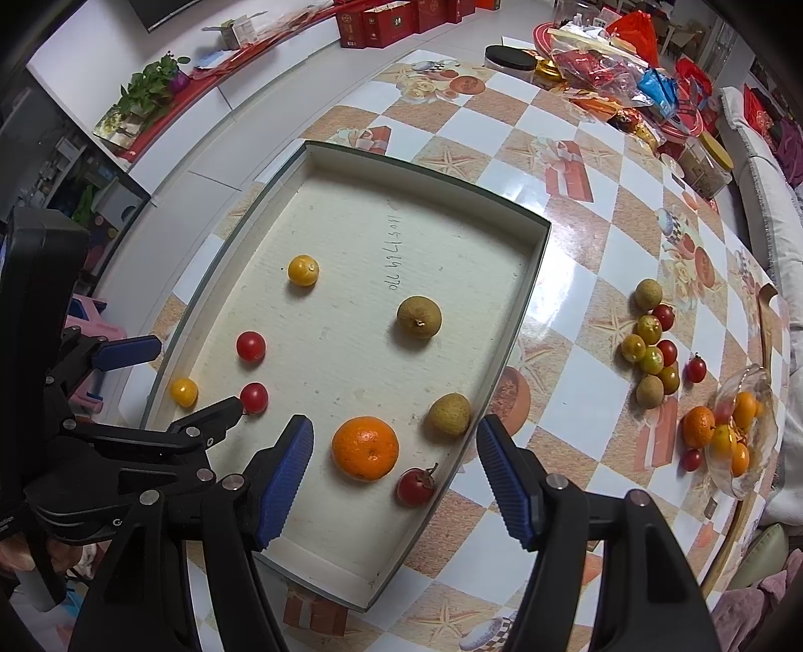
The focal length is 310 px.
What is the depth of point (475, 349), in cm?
20.6
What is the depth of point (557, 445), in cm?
18.8
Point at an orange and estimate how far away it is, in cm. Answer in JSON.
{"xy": [365, 448], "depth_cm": 16.5}
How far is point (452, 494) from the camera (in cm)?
18.8
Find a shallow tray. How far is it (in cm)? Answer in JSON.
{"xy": [540, 261], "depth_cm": 18.2}
